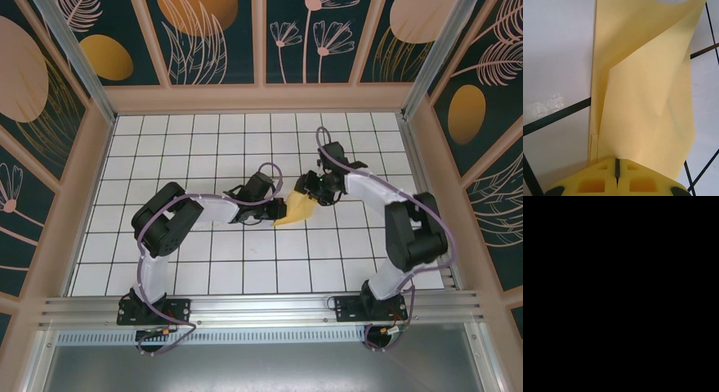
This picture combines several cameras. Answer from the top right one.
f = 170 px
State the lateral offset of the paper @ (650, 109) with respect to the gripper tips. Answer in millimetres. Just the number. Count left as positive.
-22
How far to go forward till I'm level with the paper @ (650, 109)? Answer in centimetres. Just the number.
3.1
